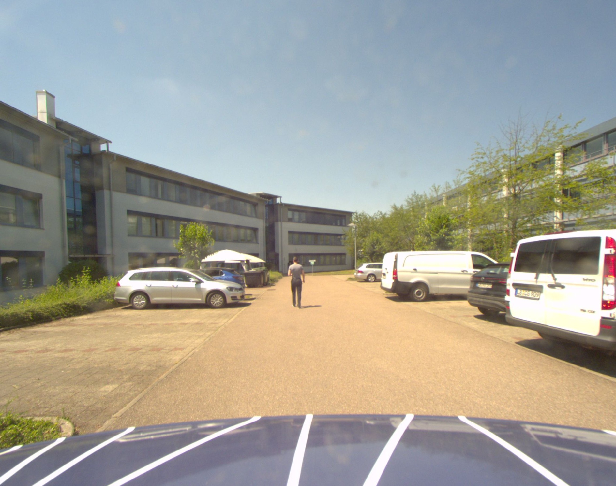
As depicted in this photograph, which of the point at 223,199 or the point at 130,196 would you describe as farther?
the point at 223,199

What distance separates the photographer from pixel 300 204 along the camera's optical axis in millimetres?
43771

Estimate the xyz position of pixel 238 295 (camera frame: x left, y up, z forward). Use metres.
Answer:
(2.54, -1.93, 10.74)

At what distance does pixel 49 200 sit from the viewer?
17.4 meters

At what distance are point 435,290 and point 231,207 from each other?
1064 inches

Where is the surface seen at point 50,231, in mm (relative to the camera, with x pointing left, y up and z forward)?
(14787, 644, 17276)

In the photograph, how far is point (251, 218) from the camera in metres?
36.8

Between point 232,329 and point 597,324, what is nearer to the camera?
point 597,324

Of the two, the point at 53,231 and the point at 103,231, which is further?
the point at 103,231

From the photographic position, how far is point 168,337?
6871 millimetres

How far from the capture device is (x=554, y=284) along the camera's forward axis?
4.14 meters

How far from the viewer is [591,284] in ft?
12.0

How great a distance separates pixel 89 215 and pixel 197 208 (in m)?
9.05

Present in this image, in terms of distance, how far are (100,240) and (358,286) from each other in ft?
60.0

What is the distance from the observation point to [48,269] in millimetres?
16932

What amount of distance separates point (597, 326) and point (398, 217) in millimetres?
29808

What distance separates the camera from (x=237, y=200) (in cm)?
3464

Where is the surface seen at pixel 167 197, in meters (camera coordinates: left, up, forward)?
(12.06, 3.82, 25.96)

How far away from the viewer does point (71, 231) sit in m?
19.7

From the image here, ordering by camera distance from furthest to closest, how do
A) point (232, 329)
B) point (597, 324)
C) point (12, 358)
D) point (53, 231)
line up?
point (53, 231) > point (232, 329) > point (12, 358) > point (597, 324)

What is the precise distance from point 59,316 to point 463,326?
11303 mm

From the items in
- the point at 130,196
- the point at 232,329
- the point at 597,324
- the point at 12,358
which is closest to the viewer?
the point at 597,324

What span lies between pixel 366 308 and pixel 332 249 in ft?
125
